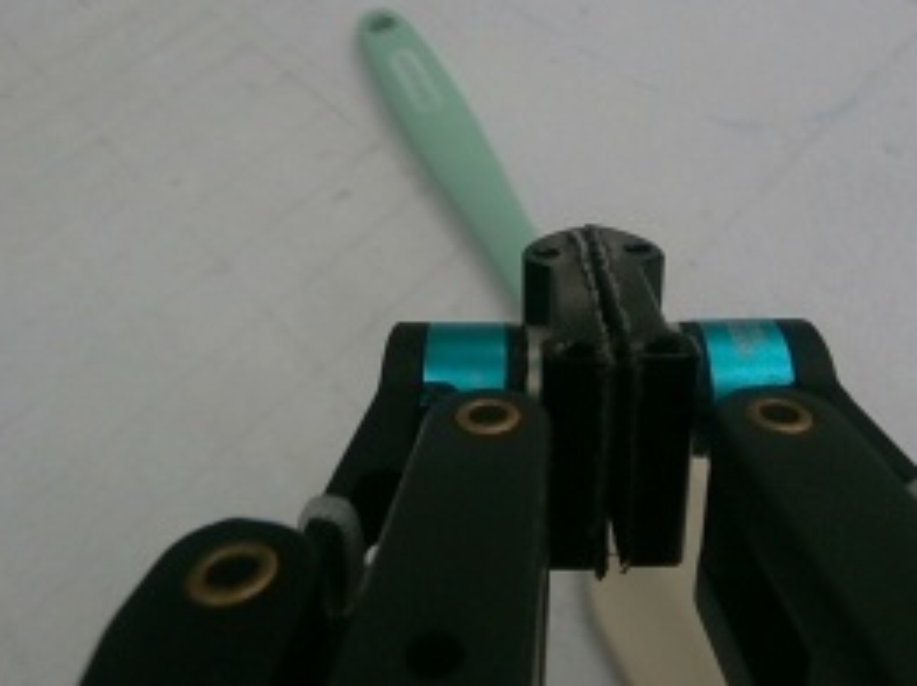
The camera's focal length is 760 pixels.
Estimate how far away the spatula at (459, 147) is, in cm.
18.5
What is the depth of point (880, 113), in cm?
18.5
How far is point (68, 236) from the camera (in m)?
0.183
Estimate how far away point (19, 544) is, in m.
0.143
